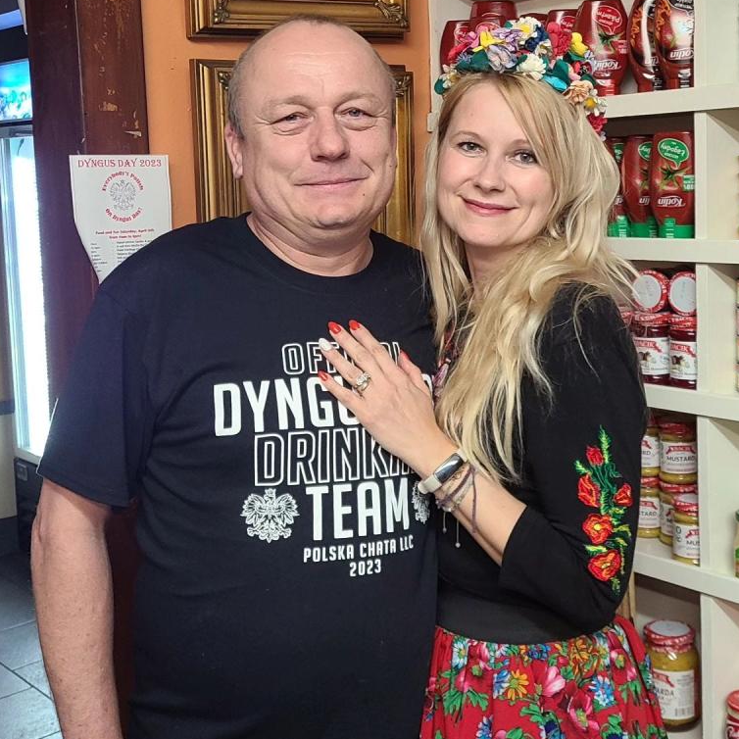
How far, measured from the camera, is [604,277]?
4.96ft

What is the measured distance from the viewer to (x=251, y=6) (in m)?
1.99

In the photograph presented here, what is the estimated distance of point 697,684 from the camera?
215 centimetres

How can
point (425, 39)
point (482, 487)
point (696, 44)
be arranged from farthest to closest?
1. point (425, 39)
2. point (696, 44)
3. point (482, 487)

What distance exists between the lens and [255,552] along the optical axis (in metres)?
1.39

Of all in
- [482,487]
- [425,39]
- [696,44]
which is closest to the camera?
[482,487]

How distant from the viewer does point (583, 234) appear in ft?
4.97

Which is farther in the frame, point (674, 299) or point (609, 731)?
point (674, 299)

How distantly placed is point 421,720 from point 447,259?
2.13 ft

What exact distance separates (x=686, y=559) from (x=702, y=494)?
132 millimetres

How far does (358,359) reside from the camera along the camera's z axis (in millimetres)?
1441

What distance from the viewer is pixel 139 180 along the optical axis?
1.90 m

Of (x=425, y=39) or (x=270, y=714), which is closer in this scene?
(x=270, y=714)

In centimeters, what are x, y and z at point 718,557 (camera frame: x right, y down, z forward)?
(62, 33, 199)

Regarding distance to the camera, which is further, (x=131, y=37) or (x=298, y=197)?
(x=131, y=37)

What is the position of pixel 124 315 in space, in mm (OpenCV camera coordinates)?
(-302, -67, 1372)

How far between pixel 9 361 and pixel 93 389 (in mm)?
3895

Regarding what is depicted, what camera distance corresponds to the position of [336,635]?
1414 mm

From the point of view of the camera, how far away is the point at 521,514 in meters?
1.37

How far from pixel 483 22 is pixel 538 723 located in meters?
1.35

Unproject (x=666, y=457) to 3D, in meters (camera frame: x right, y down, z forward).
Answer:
(0.55, 0.16, 2.07)

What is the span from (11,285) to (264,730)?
3.83 meters

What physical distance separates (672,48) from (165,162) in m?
0.90
